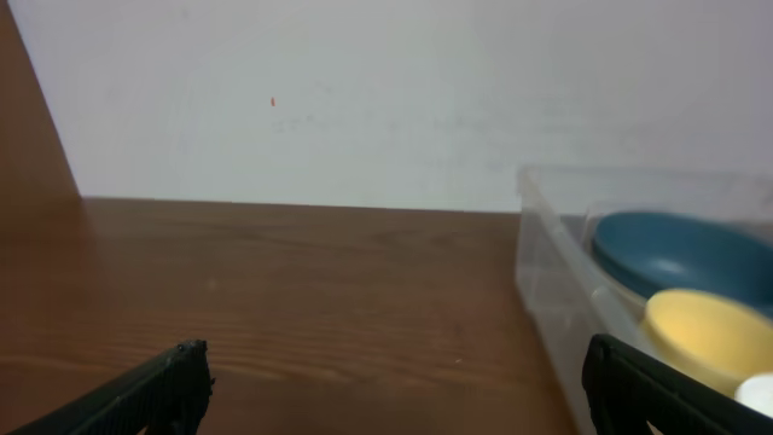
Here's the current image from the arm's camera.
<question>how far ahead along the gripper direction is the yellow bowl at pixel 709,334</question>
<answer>0.118 m</answer>
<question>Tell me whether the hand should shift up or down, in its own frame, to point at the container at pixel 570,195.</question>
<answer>Down</answer>
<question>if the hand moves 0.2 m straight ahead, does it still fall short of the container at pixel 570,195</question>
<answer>Yes</answer>
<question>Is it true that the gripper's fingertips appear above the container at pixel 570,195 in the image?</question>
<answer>No</answer>
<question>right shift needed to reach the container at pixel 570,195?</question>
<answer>Yes</answer>
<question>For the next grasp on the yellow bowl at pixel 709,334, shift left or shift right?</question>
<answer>Right</answer>
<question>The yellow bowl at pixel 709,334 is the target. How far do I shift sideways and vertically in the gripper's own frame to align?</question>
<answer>Right 0.204 m, then down 0.102 m</answer>
